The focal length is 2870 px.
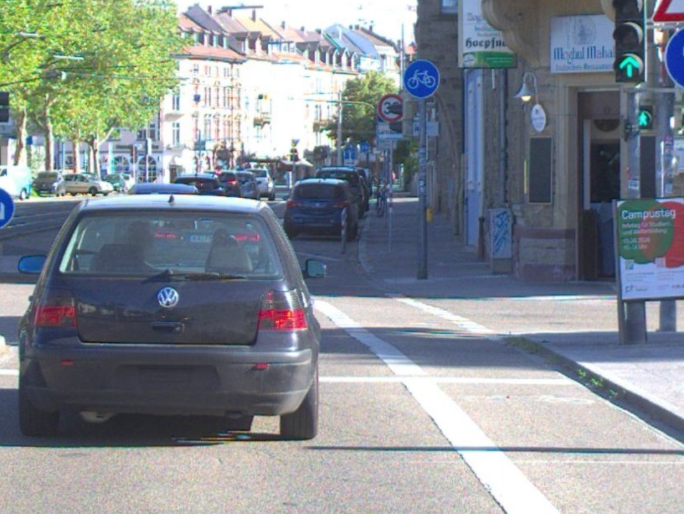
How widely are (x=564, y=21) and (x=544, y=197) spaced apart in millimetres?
4359

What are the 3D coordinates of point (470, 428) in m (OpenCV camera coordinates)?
(0.80, 1.06, 17.84)

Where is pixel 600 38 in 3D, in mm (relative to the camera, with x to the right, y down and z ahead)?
(3686, -3078, 40847)

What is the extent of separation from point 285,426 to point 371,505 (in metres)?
1.68

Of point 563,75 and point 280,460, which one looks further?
point 563,75

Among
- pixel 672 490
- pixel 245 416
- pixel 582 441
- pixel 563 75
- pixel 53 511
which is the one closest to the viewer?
pixel 53 511

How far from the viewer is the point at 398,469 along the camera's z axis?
603 inches

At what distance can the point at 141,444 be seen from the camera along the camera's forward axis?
16567 mm

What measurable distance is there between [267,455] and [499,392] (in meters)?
5.48

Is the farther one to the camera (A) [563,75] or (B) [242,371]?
(A) [563,75]

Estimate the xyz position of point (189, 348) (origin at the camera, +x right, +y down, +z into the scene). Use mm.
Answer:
(-815, 483, 15310)

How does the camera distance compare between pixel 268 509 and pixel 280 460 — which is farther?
pixel 280 460

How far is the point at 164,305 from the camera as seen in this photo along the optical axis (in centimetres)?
1536

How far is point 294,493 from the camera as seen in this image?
1410 cm

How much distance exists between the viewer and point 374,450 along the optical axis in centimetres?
1632

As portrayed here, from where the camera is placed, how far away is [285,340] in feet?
50.8

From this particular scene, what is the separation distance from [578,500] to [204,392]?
223 cm

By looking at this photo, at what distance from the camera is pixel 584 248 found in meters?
41.4

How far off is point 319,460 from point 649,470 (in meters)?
1.79

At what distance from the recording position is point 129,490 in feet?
46.1

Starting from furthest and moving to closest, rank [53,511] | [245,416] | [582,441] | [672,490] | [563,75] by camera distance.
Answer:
[563,75] → [582,441] → [245,416] → [672,490] → [53,511]

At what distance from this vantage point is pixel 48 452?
15857 mm

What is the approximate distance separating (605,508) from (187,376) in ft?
8.92
